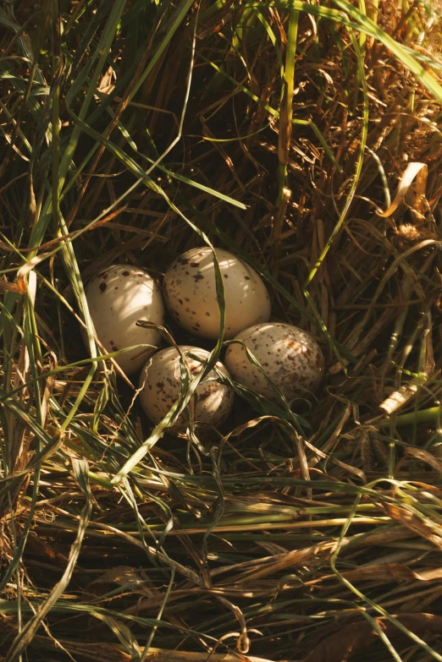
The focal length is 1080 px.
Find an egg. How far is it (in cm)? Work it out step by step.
Position in the image: (124, 312)
Opposite edges: (118, 265), (134, 372)
Span in the image = √((134 - 118)² + (372 - 265)²) = 108 px
Physical span ≈ 4.4 cm
Distance from the camera = focal length · physical span / span in the image = 1080 · 4.4 / 108 = 44.0 cm
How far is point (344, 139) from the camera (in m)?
0.450
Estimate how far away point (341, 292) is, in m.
0.468
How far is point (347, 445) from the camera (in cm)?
40.5
